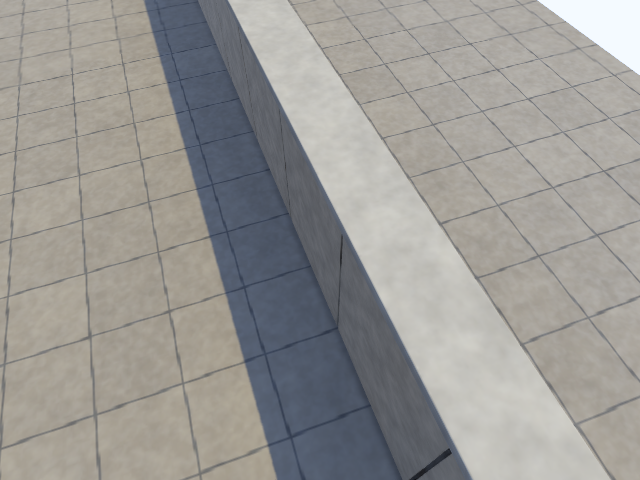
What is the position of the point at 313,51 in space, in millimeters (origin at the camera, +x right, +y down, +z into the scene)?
(-28, -825, 1890)

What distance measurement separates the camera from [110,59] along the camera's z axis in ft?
11.818

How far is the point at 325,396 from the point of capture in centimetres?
199.2

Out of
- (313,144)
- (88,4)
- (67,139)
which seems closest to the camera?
(313,144)

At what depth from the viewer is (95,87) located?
3.381m

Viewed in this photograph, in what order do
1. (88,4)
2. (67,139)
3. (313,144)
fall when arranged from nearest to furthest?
1. (313,144)
2. (67,139)
3. (88,4)

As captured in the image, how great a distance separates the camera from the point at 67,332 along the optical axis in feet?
7.194

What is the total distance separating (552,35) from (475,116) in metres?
1.380

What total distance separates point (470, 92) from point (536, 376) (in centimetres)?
272.9

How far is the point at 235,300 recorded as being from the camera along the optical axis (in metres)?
2.285

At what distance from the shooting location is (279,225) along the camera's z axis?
257.0 cm

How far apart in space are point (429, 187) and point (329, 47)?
171.5 cm

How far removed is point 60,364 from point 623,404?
104.03 inches

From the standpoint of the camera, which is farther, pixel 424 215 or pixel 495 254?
pixel 495 254

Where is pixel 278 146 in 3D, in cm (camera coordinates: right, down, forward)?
(-21.7, -48.9, 225.9)

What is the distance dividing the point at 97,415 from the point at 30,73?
296.4 cm

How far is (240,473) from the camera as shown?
181.4cm

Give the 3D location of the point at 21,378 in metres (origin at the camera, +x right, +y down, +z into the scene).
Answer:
(-1.424, 0.661, 2.059)

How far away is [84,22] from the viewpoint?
3.953 m

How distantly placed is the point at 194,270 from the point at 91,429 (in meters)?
0.885

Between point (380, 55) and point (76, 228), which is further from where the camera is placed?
point (380, 55)

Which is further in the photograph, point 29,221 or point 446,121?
point 446,121

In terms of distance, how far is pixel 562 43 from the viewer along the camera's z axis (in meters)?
3.652
